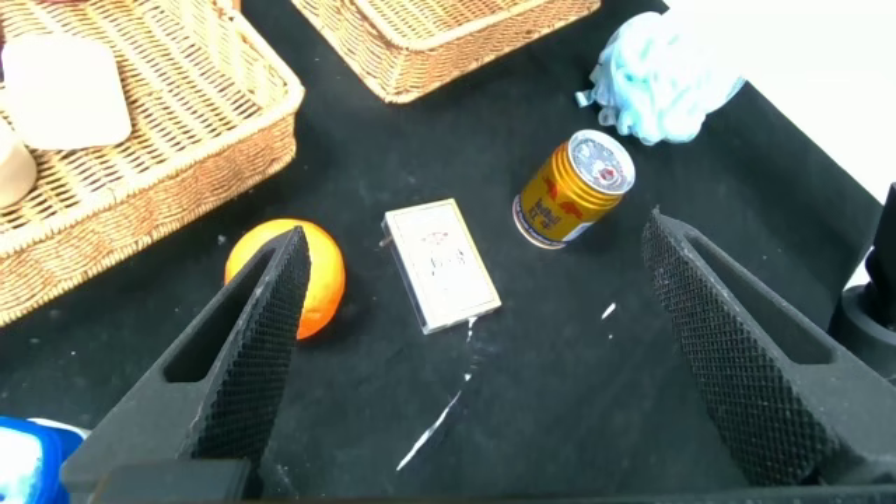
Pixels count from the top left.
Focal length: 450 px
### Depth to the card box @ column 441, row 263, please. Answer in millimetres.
347

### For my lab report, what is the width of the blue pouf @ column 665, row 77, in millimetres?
131

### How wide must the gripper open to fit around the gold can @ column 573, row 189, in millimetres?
61

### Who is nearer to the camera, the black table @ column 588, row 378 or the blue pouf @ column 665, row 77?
black table

